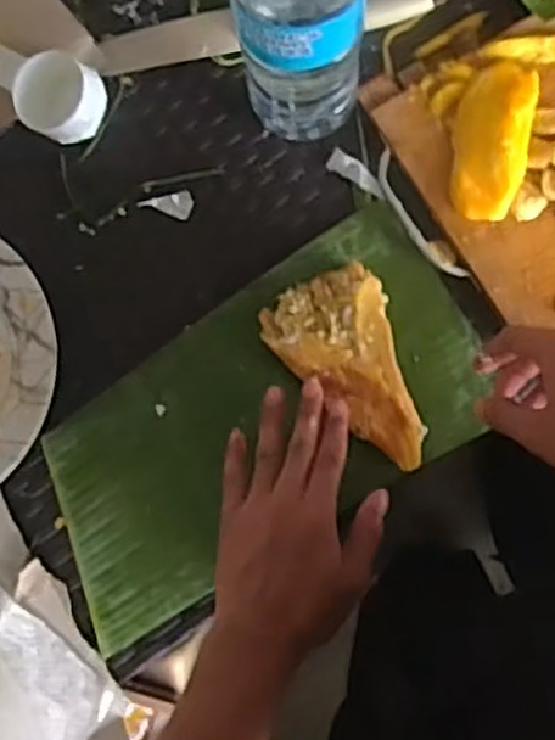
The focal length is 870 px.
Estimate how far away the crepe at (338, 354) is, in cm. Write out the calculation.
Edges: (265, 307), (421, 464)
Actual size ~ 15.3 cm
Apparent size = sqrt((421 - 265)**2 + (464 - 307)**2) = 221 px
Depth = focal length * actual size / apparent size = 870 * 15.3 / 221 = 60.2 cm
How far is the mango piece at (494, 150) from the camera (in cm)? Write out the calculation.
Edges: (505, 60), (477, 221)
Actual size ~ 11.5 cm
Apparent size = sqrt((505 - 477)**2 + (221 - 60)**2) = 163 px
Depth = focal length * actual size / apparent size = 870 * 11.5 / 163 = 61.4 cm
